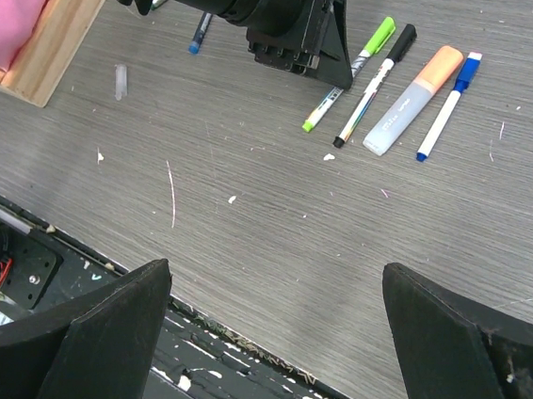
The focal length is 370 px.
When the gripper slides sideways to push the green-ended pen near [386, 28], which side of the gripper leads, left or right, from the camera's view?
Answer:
right
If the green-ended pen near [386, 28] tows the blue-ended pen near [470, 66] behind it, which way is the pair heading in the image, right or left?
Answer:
left
